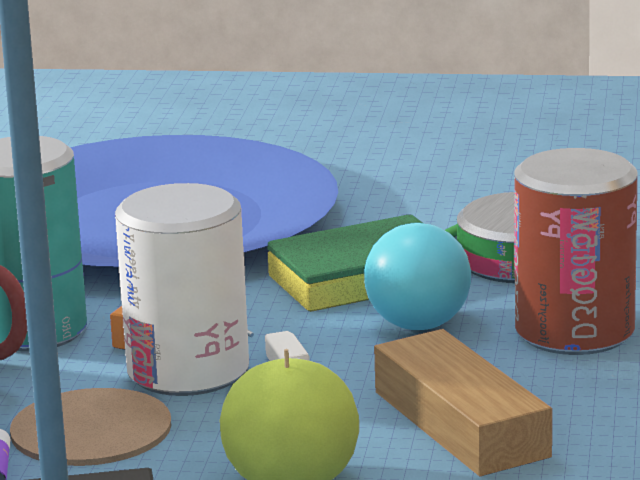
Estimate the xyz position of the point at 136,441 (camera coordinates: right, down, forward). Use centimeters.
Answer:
(-10.4, 11.4, 131.3)

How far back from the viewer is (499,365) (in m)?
1.399

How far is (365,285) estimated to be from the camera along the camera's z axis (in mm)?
1442

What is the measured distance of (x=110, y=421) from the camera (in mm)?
1338

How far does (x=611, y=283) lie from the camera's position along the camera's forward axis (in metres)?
1.392

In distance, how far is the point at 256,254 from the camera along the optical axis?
157.8cm

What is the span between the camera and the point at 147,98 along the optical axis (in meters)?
1.902

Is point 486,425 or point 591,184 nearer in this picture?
point 486,425

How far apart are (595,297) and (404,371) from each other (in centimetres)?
14.0

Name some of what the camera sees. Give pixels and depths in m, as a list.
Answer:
- coaster (99, 426): 1.332 m
- can (575, 250): 1.379 m

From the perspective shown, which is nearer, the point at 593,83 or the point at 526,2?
the point at 593,83

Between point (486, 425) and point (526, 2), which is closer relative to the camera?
point (486, 425)

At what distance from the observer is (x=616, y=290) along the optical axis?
54.98 inches

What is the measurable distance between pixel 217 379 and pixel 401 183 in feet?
1.203

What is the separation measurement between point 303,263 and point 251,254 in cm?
9.3

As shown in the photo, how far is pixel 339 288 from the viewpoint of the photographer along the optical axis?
1.484 meters

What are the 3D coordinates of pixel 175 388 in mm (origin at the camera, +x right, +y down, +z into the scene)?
(-85, 88, 1369)

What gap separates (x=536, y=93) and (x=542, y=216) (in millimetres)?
511
